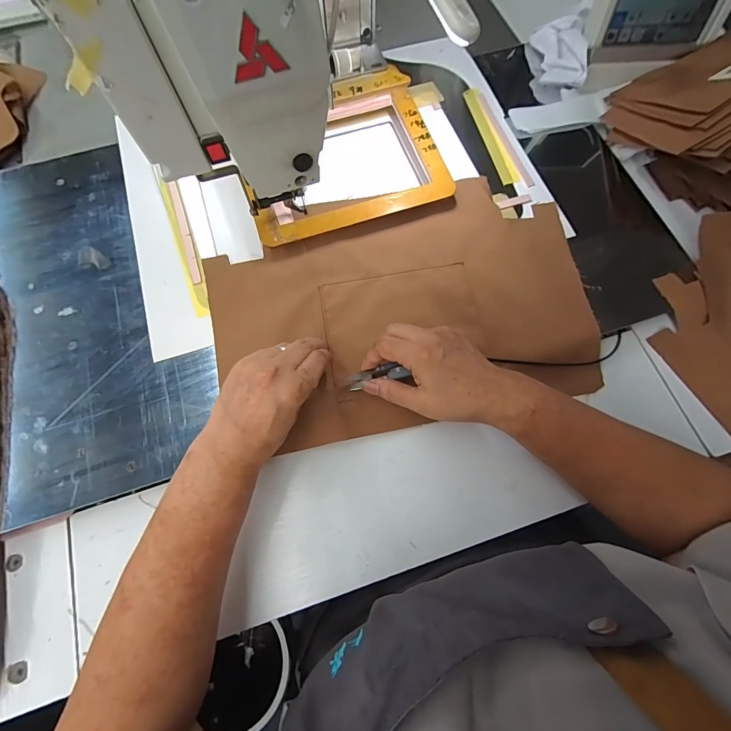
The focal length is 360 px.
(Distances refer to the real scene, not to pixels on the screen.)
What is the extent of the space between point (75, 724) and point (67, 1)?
16.20 inches

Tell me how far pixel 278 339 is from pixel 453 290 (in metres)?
0.205

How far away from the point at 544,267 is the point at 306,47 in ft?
1.036

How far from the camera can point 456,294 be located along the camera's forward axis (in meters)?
0.407

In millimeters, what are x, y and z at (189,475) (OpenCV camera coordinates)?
(-139, 86, 283)

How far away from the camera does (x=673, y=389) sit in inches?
15.31

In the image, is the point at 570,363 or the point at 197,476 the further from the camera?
the point at 570,363

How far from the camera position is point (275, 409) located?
0.291 meters

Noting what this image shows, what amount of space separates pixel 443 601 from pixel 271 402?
0.604ft

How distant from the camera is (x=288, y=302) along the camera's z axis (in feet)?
1.328

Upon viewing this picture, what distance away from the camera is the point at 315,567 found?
344 mm

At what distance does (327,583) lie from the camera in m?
0.338

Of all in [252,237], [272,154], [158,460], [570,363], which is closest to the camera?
[272,154]

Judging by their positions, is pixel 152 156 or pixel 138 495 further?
pixel 138 495

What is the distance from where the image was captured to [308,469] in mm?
369

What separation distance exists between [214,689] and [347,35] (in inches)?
52.26

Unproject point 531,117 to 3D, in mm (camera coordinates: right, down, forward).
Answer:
(220, -330, 478)

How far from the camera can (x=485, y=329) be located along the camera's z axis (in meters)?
0.395

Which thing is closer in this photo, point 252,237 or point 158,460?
point 158,460

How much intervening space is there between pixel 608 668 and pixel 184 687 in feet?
0.866

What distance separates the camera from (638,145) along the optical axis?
453 mm

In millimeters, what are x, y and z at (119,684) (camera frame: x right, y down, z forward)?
(-152, 197, 222)

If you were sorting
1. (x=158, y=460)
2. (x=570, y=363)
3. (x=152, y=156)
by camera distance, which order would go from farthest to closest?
1. (x=570, y=363)
2. (x=158, y=460)
3. (x=152, y=156)
